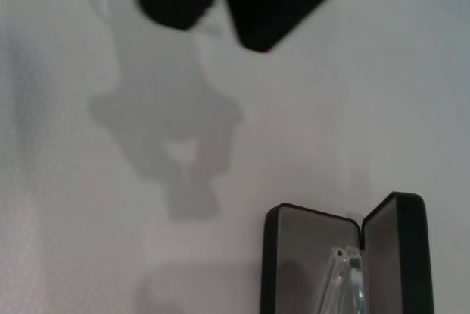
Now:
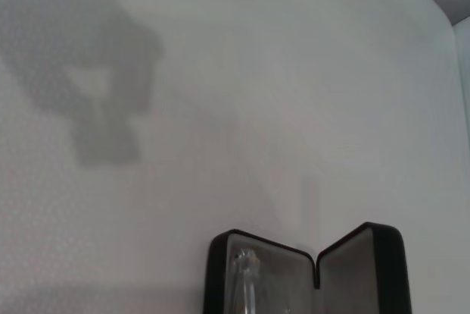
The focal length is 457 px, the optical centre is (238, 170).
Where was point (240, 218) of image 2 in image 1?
[291, 193]
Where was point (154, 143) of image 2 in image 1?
[214, 137]
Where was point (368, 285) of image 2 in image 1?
[394, 245]
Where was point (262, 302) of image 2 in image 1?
[312, 262]
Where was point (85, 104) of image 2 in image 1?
[157, 113]
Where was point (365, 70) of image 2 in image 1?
[418, 40]
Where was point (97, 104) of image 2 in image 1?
[166, 111]
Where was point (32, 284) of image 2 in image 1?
[130, 253]
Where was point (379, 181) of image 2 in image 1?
[434, 147]
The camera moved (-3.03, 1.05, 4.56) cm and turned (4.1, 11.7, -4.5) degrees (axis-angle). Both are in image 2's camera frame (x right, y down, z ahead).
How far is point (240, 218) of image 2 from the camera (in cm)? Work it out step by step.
Match in image 1: (291, 193)
Lens distortion: small
Corrected for the turn = (291, 193) rotated by (-4.1, -11.7, 4.5) degrees = (194, 226)
Shift in x = 194 - 240 = -46 px
Pixels from centre = 194 - 238 = -44 px
Depth = (focal length * move right - pixels from centre * move ahead) / shift = (457 * (-3.03) - (-44) * 4.56) / (-46) = (-1384.71 - (-200.64)) / (-46) = -1184.07 / (-46) = 25.7 cm
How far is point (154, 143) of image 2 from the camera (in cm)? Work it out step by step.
Match in image 1: (214, 137)
Lens distortion: small
Corrected for the turn = (214, 137) rotated by (-4.1, -11.7, 4.5) degrees = (120, 164)
Shift in x = 120 - 154 = -34 px
Pixels from centre = 120 - 238 = -118 px
Depth = (focal length * move right - pixels from centre * move ahead) / shift = (457 * (-3.03) - (-118) * 4.56) / (-34) = (-1384.71 - (-538.08)) / (-34) = -846.63 / (-34) = 24.9 cm
